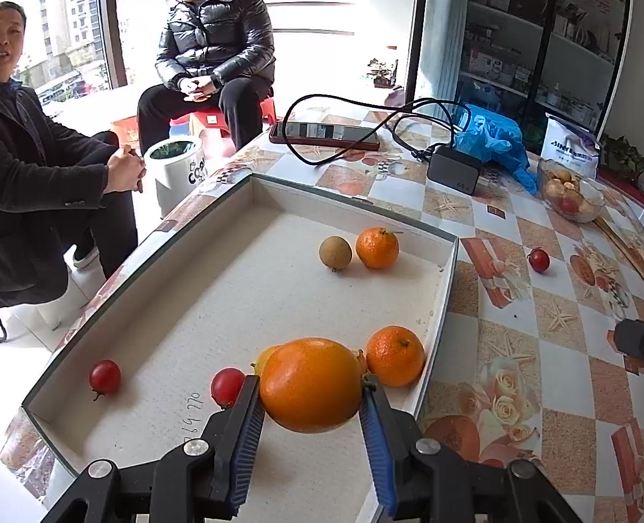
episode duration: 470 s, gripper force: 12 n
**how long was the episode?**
470 s

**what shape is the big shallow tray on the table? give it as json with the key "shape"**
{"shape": "rectangular"}

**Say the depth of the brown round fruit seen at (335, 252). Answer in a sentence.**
The brown round fruit seen at (335, 252) is at a depth of 10.1 in.

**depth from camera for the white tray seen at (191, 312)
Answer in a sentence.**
The range from the camera to the white tray seen at (191, 312) is 8.9 in.

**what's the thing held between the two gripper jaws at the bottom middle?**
a round orange fruit

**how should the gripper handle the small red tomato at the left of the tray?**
gently, so it doesn't get squashed

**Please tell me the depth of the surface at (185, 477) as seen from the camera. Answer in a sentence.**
The z-distance from the camera to the surface at (185, 477) is 2.3 in.

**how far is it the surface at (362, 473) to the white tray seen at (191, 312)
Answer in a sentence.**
Going straight from the surface at (362, 473) to the white tray seen at (191, 312) covers 6.4 in.

